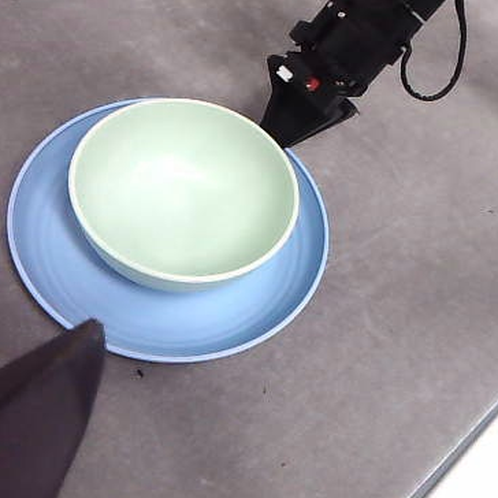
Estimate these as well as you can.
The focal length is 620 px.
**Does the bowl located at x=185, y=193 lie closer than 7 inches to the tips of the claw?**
no

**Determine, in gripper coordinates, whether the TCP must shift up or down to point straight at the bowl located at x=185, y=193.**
down

